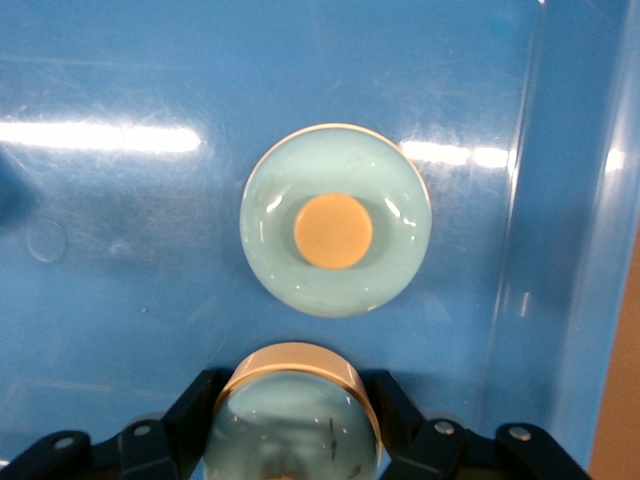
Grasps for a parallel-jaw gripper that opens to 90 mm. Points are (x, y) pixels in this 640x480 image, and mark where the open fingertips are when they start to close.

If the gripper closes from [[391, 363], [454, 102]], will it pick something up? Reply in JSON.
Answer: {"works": false, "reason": "slips"}

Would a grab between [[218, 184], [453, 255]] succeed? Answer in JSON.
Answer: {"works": true}

